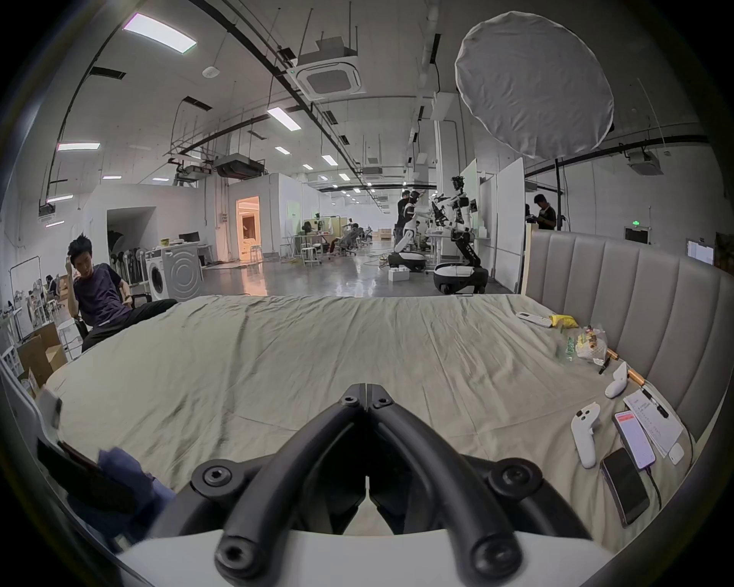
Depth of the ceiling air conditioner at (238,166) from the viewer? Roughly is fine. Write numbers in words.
five hundred twenty-two centimetres

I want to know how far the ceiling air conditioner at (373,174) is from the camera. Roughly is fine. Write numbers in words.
seven hundred one centimetres

